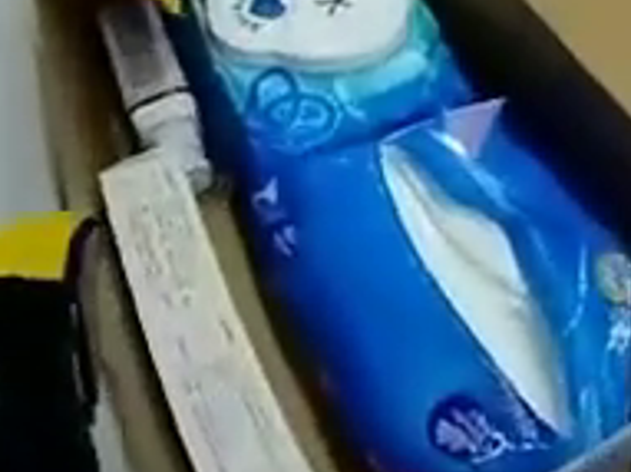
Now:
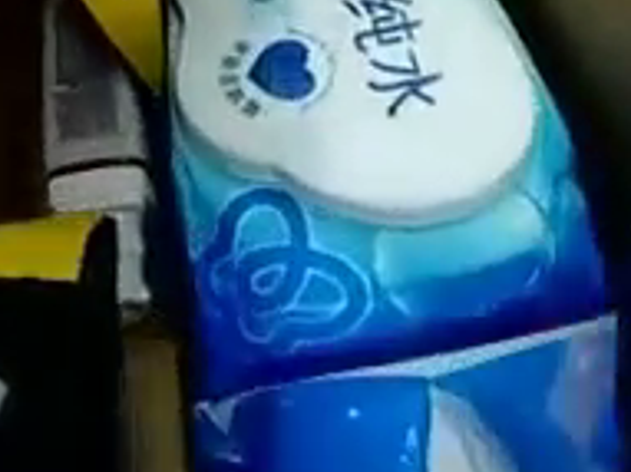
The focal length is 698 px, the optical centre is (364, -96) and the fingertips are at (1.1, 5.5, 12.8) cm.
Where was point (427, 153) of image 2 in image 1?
[353, 30]
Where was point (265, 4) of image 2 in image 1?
out of view
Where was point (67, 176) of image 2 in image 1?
[141, 108]
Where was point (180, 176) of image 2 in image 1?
[221, 72]
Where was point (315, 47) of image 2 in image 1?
out of view
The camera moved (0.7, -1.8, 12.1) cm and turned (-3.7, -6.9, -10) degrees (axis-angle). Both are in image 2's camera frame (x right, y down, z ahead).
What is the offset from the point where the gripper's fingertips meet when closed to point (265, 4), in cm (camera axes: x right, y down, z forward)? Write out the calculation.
Match in image 1: out of view, so can't triangulate
Depth by eye ≈ 15.7 cm
Right of the camera = (x − centre x) × depth ÷ focal length = (265 − 364) × 15.7 ÷ 698 = -2.2 cm
Down from the camera = (y − centre y) × depth ÷ focal length = (4 − (-96)) × 15.7 ÷ 698 = 2.2 cm
Offset = (right, down, depth) − fingertips = (-2.2, 2.2, 15.7) − (1.1, 5.5, 12.8) = (-3.3, -3.3, 2.9) cm
Between the fingers? no
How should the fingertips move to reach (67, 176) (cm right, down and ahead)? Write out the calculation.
Match in image 1: (141, 108)
Lens distortion: too large to triangulate
Depth by eye ≈ 15.4 cm
Right of the camera ≈ -7.4 cm
Down from the camera ≈ 6.8 cm
Offset = (right, down, depth) − fingertips = (-7.4, 6.8, 15.4) − (1.1, 5.5, 12.8) = (-8.5, 1.3, 2.6) cm
Between the fingers? no
